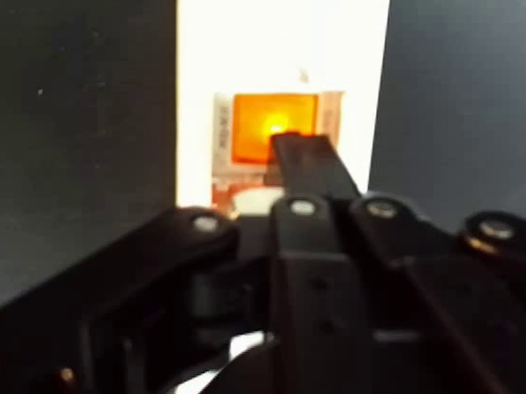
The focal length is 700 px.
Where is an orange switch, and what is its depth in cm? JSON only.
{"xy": [269, 114], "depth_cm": 17.5}
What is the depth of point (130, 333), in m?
0.103
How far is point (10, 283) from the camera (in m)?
0.240
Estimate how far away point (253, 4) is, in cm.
16.4
